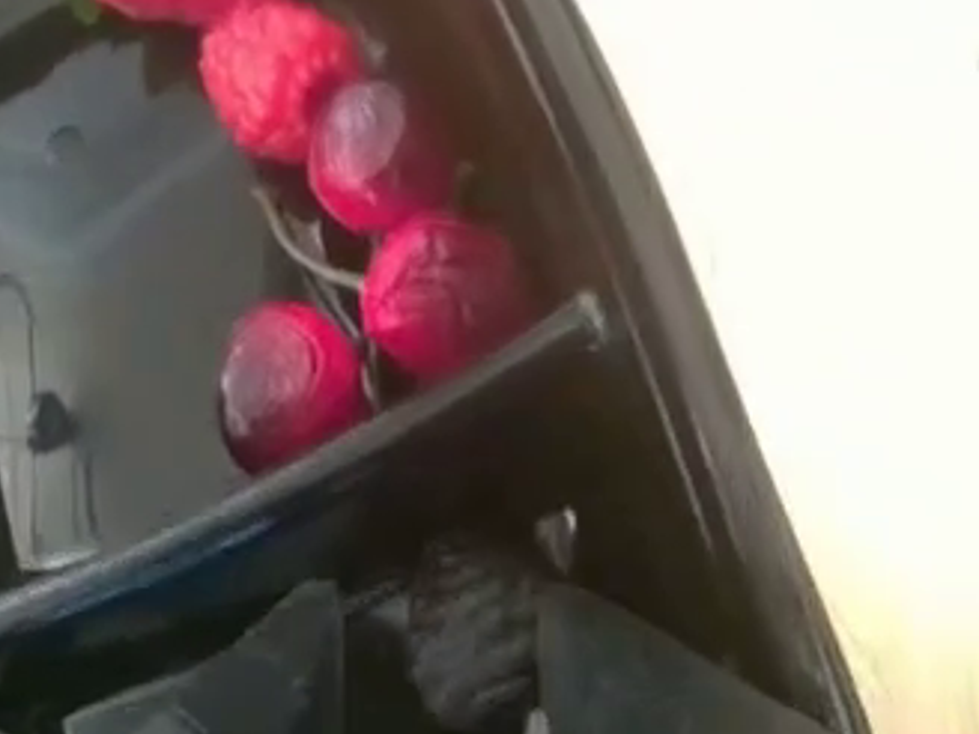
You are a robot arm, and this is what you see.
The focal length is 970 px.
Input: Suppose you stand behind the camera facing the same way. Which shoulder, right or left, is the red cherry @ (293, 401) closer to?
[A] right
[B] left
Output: [B] left
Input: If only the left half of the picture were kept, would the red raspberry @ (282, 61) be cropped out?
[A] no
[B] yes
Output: [A] no
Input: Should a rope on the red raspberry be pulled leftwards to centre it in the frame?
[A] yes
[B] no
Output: [B] no
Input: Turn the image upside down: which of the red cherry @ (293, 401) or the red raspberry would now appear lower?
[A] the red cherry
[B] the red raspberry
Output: [B] the red raspberry
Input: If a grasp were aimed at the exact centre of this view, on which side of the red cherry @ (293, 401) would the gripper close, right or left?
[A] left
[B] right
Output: [B] right
